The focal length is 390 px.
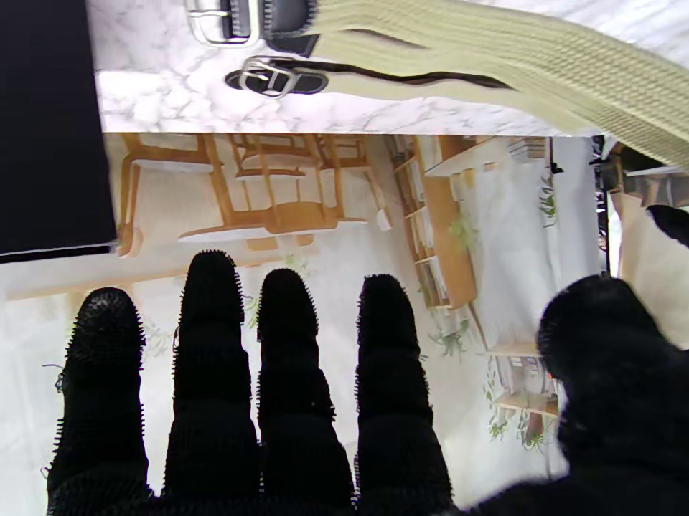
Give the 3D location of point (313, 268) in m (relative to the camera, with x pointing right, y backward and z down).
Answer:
(-0.060, -0.741, 0.020)

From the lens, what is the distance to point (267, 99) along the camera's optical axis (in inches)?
16.07

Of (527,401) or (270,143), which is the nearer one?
(270,143)

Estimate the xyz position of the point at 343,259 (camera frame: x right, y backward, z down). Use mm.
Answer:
(-5, -799, 4)

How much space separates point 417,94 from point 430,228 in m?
0.641

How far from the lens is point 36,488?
42.6cm

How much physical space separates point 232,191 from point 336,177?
25.4cm

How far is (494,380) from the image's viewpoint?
3.619ft

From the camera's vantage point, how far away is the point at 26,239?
146 millimetres

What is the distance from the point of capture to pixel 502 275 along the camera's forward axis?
48.12 inches

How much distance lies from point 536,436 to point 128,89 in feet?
4.452

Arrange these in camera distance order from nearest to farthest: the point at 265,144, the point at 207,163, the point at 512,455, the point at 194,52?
the point at 194,52
the point at 207,163
the point at 265,144
the point at 512,455

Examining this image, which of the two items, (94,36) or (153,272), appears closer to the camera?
(94,36)

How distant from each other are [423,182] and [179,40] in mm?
838

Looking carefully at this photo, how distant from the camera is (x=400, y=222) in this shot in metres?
0.951

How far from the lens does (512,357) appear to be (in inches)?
46.66

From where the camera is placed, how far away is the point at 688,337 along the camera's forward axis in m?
2.279

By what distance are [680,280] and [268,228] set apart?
2369 millimetres

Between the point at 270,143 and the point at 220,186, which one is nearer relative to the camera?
the point at 220,186

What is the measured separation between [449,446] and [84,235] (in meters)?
0.958

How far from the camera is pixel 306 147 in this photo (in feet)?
2.548

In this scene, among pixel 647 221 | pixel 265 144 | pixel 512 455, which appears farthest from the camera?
pixel 647 221

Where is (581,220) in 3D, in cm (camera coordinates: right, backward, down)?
(96.0, -173.0, -15.4)
